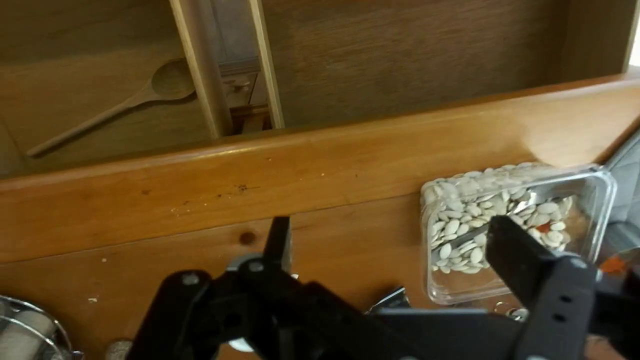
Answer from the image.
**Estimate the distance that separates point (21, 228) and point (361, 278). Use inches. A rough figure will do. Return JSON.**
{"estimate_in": 15}

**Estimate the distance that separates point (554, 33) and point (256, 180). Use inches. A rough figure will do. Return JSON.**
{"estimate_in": 21}

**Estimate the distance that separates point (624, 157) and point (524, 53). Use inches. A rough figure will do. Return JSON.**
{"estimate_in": 10}

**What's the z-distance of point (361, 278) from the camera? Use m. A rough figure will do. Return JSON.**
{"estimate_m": 0.45}

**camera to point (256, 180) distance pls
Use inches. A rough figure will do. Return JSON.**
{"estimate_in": 15}

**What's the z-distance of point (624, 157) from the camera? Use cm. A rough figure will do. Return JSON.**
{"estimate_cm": 39}

